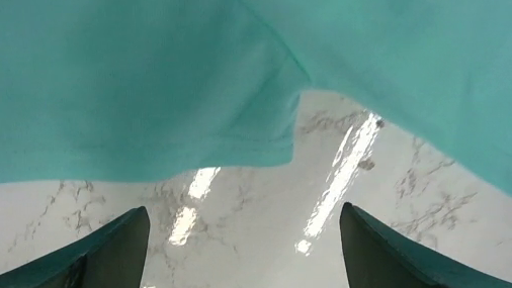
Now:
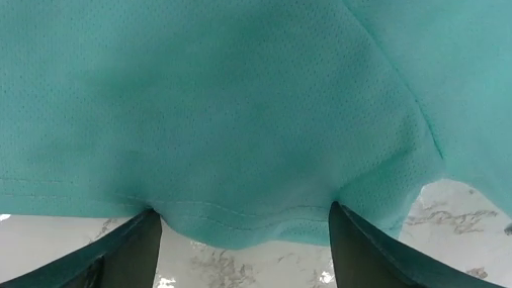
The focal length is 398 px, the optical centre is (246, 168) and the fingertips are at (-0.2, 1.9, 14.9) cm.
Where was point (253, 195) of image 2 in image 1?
[174, 132]
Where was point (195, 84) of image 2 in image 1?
[108, 47]
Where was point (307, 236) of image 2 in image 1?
[225, 159]
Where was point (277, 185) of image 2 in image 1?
[190, 120]
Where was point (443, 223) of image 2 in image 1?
[328, 128]
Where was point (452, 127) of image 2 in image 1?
[310, 49]
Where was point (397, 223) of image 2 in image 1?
[287, 131]
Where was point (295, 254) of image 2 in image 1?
[220, 175]
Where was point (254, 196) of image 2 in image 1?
[175, 133]
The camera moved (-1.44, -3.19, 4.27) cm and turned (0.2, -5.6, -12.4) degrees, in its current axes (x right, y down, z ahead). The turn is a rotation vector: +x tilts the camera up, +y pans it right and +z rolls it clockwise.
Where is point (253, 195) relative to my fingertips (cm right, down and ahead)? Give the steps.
Match in image 1: (174, 132)
Lens distortion: small
Corrected for the turn = (174, 132) rotated by (-0.2, 5.6, 12.4) degrees = (222, 124)
Shift in y = 124 - 195 = -71 px
Pixels from centre = 124 - 168 = -44 px
Depth = (focal length * move down - pixels from centre * move ahead) / shift = (398 * (-3.19) - (-44) * 4.27) / (-71) = (-1269.62 - (-187.88)) / (-71) = -1081.74 / (-71) = 15.2 cm
Right of the camera = (x - centre x) * depth / focal length = (253 - 246) * 15.2 / 398 = 0.3 cm
Down from the camera = (y - centre y) * depth / focal length = (195 - 168) * 15.2 / 398 = 1.0 cm
From the fingertips = (right, down, depth) - fingertips = (0.3, 1.0, 15.2) - (-0.2, 1.9, 14.9) = (0.5, -0.9, 0.3) cm
Would the fingertips close on that exact spot? maybe
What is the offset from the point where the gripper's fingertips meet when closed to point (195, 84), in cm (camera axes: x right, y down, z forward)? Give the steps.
Match in image 1: (108, 47)
Lens distortion: small
Corrected for the turn = (108, 47) rotated by (-0.2, 5.6, 12.4) degrees = (178, 30)
Shift in y = 30 - 84 = -54 px
Pixels from centre = 30 - 168 = -138 px
Depth = (focal length * move down - pixels from centre * move ahead) / shift = (398 * (-3.19) - (-138) * 4.27) / (-54) = (-1269.62 - (-589.26)) / (-54) = -680.36 / (-54) = 12.6 cm
Right of the camera = (x - centre x) * depth / focal length = (195 - 246) * 12.6 / 398 = -1.6 cm
Down from the camera = (y - centre y) * depth / focal length = (84 - 168) * 12.6 / 398 = -2.7 cm
From the fingertips = (right, down, depth) - fingertips = (-1.6, -2.7, 12.6) - (-0.2, 1.9, 14.9) = (-1.4, -4.6, -2.3) cm
Would the fingertips close on that exact spot? no
